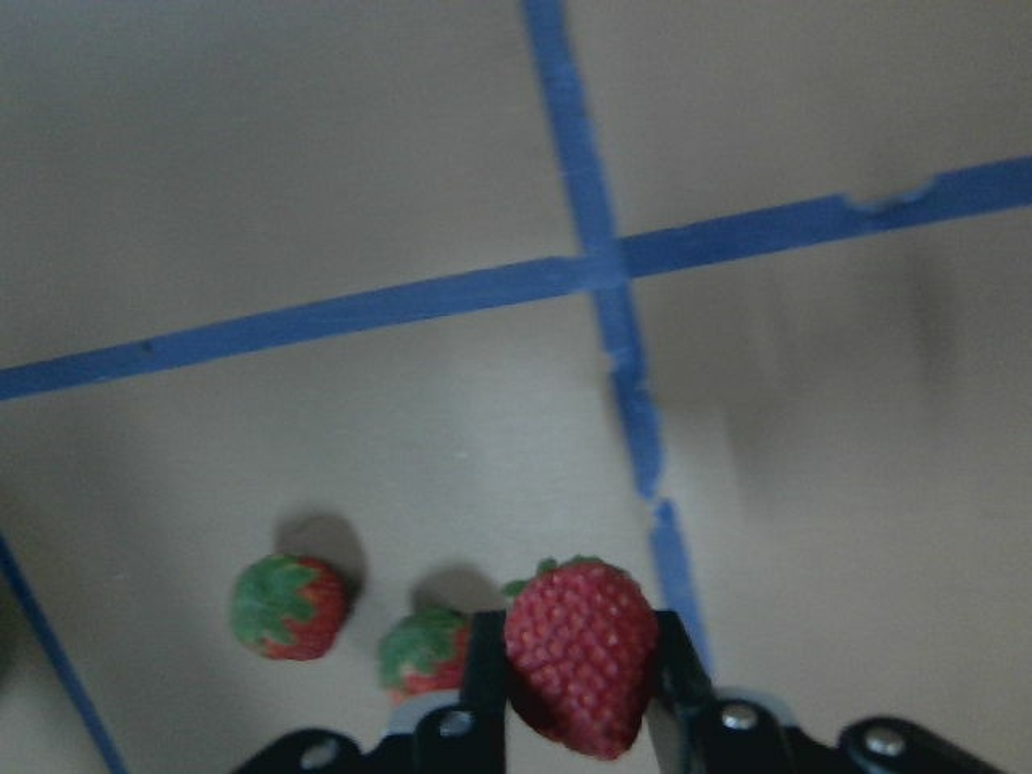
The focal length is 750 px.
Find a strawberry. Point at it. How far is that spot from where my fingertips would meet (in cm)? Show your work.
Where the fingertips would meet: at (575, 659), depth ~ 16.0 cm
Strawberry: at (582, 629), depth ~ 12.9 cm
Forward = object depth - fingertip depth = 12.9 - 16.0 = -3.1 cm
Right of the fingertips ~ -0.1 cm
Down from the fingertips ~ -1.6 cm
Straight-line distance = sqrt(forward**2 + right**2 + down**2) = sqrt((-3.1)**2 + (-0.1)**2 + (-1.6)**2) = 3.5 cm
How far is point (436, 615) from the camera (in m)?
0.218
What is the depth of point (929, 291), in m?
0.163
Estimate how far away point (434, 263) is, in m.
0.189
